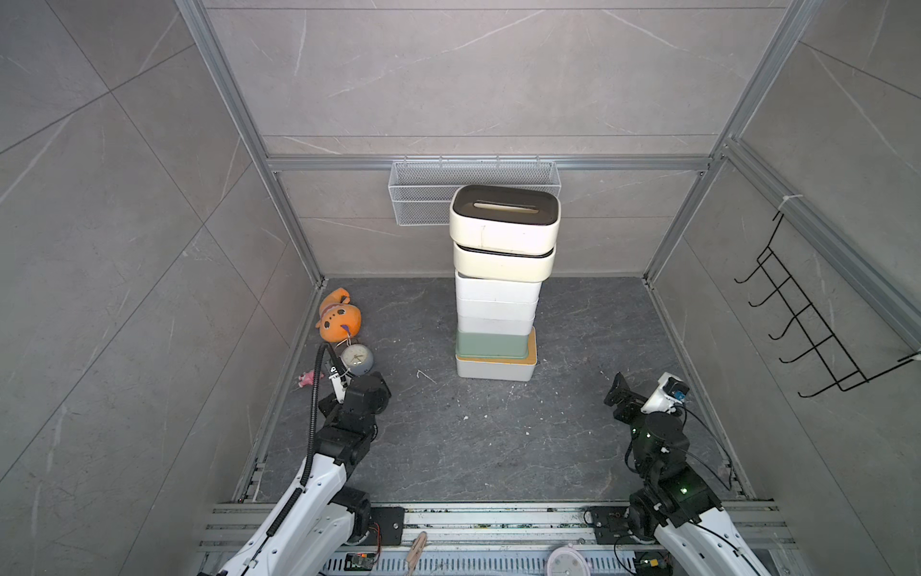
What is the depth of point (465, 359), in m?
0.915
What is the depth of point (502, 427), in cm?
89.3
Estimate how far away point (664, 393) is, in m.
0.661
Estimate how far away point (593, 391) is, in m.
0.956
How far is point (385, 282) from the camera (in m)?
1.209
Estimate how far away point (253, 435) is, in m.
0.905
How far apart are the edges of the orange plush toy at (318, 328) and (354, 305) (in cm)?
11.9
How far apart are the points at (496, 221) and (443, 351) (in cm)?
53.9
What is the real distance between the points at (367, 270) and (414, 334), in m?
0.339
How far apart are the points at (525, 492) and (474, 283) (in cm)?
49.2
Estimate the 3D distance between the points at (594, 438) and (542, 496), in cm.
19.7
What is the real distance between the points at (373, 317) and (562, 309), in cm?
61.2
